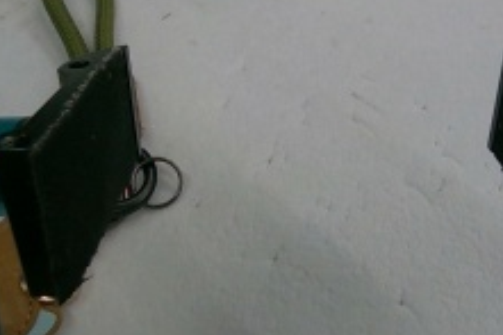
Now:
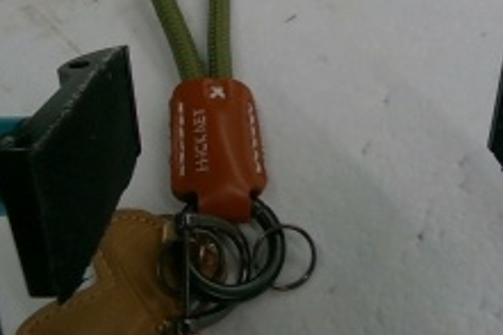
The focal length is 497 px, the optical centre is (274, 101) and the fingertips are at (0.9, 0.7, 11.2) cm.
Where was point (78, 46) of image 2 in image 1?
out of view
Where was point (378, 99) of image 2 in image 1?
[238, 68]
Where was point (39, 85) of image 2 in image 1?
out of view
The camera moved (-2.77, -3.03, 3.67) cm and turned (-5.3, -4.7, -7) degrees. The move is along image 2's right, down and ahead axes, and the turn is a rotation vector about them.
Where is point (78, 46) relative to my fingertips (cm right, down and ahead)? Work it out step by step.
Match in image 1: out of view, so can't triangulate
Depth: about 15.3 cm
Right of the camera = (x - centre x) * depth / focal length = (78 - 274) * 15.3 / 497 = -6.0 cm
Down from the camera = (y - centre y) * depth / focal length = (46 - 101) * 15.3 / 497 = -1.7 cm
From the fingertips = (right, down, depth) - fingertips = (-6.0, -1.7, 15.3) - (0.9, 0.7, 11.2) = (-6.9, -2.4, 4.1) cm
If I closed now, would that point be between the fingertips? no
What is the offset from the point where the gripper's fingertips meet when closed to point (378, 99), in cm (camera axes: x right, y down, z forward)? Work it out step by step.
Match in image 1: (238, 68)
Lens distortion: small
Without the rotation = (238, 68) rotated by (5.3, 4.7, 7) degrees = (286, 20)
Parallax in x = 286 - 378 = -92 px
Pixels from centre = 286 - 274 = 12 px
Depth = (focal length * move right - pixels from centre * move ahead) / parallax = (497 * (-2.77) - 12 * 3.67) / (-92) = (-1376.69 - 44.04) / (-92) = -1420.73 / (-92) = 15.4 cm
Right of the camera = (x - centre x) * depth / focal length = (378 - 274) * 15.4 / 497 = 3.2 cm
Down from the camera = (y - centre y) * depth / focal length = (99 - 101) * 15.4 / 497 = -0.1 cm
From the fingertips = (right, down, depth) - fingertips = (3.2, -0.1, 15.4) - (0.9, 0.7, 11.2) = (2.3, -0.8, 4.2) cm
If I closed now, would that point be between the fingertips? no
